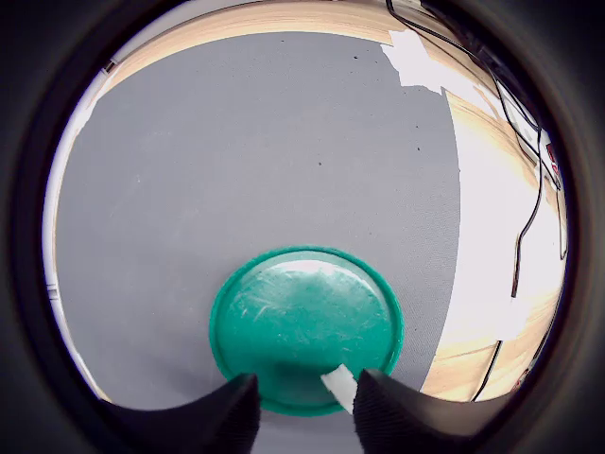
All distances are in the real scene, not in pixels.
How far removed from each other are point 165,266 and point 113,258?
0.159ft

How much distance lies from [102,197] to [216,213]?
100mm

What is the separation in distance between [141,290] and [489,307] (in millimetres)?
198

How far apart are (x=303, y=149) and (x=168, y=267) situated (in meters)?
0.085

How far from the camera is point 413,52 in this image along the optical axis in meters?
0.119

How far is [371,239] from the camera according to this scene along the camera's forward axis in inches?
4.41

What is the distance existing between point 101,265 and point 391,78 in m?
0.216

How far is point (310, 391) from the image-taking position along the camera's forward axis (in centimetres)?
10.5

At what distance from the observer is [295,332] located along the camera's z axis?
0.353ft

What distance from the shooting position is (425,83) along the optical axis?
0.382 ft

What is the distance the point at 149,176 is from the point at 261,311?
0.093 metres

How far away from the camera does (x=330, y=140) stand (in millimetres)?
115

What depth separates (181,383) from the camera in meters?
0.110

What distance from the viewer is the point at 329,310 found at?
0.353 feet

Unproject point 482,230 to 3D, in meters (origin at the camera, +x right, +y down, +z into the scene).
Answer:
(0.095, -0.002, 0.110)

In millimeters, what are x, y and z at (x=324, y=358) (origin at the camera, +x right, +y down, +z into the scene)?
(9, 55, 106)

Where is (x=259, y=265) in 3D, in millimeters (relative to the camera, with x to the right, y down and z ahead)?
(-19, 13, 109)

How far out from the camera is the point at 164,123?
120mm
